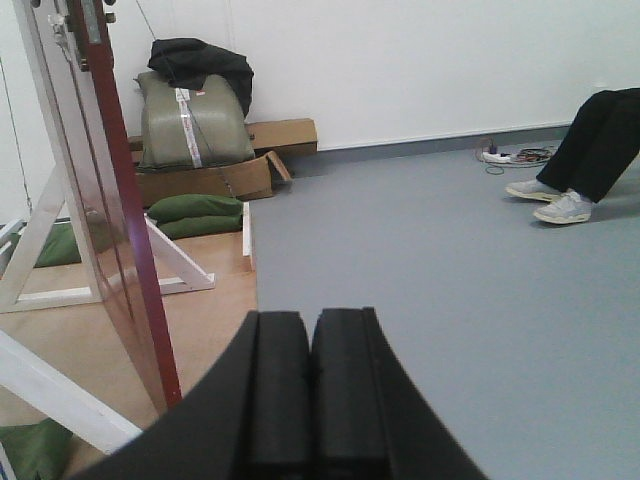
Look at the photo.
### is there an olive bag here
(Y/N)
Y

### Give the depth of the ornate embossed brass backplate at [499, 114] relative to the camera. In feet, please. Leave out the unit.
ornate embossed brass backplate not found

